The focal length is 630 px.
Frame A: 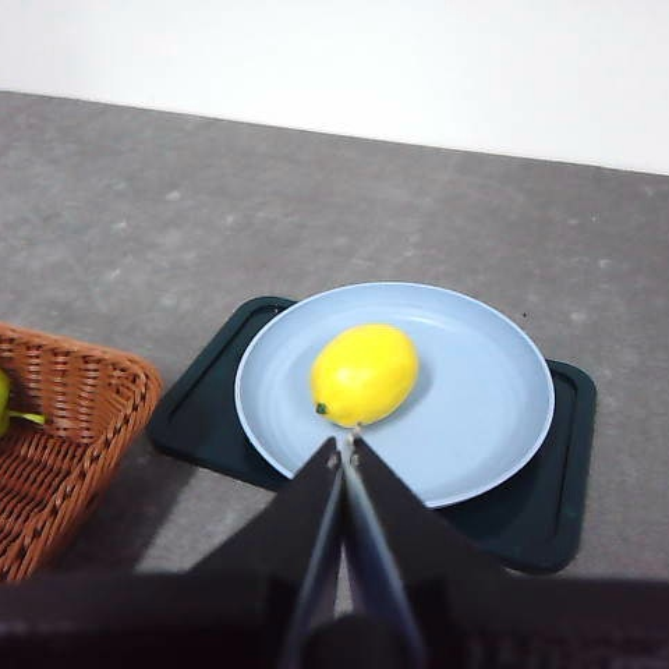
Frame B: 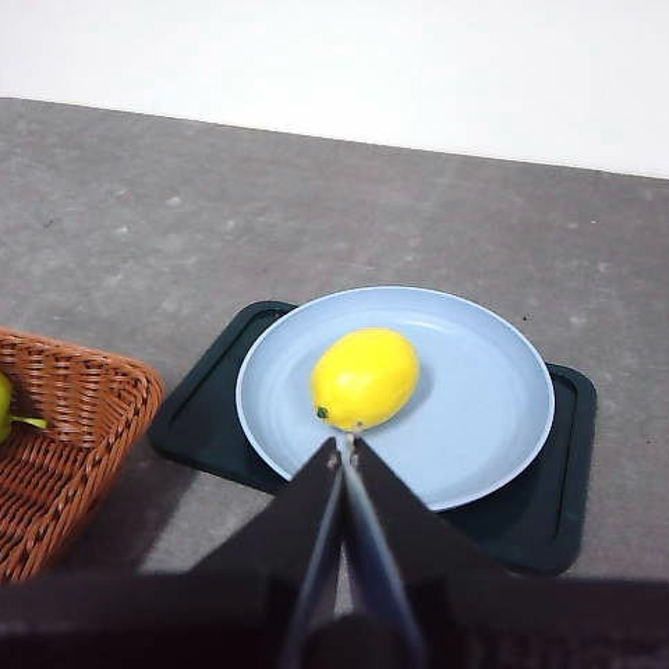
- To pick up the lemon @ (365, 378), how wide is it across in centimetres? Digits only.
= 7.1
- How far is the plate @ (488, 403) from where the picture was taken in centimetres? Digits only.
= 40.3
